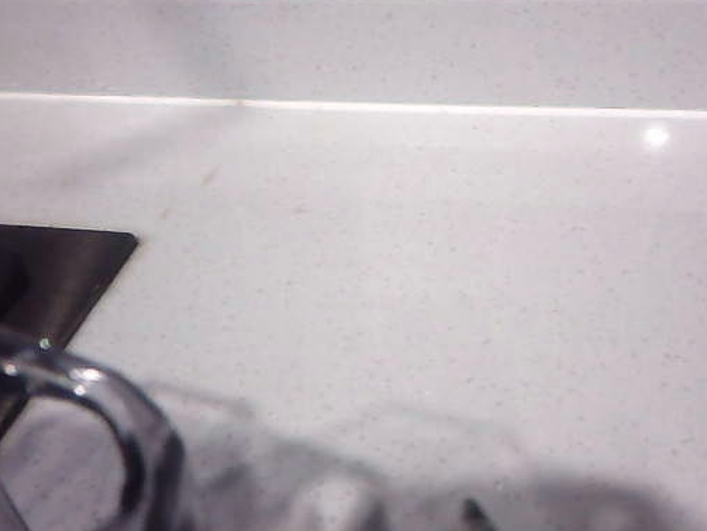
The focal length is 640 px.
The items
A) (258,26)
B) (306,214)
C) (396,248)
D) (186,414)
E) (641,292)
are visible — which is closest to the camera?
(186,414)

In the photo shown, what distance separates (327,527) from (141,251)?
0.130m

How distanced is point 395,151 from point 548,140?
0.221 feet

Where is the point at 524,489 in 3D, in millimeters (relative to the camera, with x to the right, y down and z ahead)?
(41, 54, 153)

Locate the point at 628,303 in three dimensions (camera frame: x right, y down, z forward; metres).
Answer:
(0.086, 0.012, 0.197)

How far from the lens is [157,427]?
0.176 m

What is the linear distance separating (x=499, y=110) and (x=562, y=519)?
7.85 inches

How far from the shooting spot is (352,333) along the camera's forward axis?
19.8cm

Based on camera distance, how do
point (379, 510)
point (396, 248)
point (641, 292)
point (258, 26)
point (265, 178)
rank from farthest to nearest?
point (258, 26) → point (265, 178) → point (396, 248) → point (641, 292) → point (379, 510)

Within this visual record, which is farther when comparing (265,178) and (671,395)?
(265,178)

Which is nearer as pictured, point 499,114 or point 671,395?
point 671,395

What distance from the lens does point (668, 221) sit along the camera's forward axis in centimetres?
22.7

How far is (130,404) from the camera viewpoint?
0.183 m

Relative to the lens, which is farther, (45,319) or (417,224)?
(417,224)

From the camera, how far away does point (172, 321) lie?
0.683ft

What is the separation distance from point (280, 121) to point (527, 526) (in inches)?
8.60

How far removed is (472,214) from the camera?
0.786ft

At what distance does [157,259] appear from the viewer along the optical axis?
9.18 inches

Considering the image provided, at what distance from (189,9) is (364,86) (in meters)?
0.086

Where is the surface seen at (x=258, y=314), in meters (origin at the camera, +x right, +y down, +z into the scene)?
(-0.030, 0.016, 0.208)

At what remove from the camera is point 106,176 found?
0.918ft

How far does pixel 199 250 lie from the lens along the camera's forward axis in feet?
0.774

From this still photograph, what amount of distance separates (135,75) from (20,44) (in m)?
0.058
